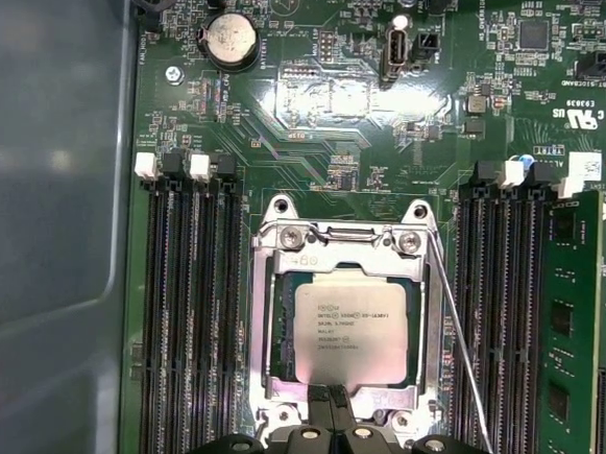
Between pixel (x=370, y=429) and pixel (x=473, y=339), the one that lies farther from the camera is pixel (x=473, y=339).
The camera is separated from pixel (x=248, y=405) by 16.5 cm.
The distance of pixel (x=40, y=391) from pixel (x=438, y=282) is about 14.2 cm.
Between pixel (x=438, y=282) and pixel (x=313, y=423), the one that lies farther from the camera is pixel (x=438, y=282).
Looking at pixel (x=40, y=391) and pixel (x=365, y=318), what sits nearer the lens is pixel (x=40, y=391).
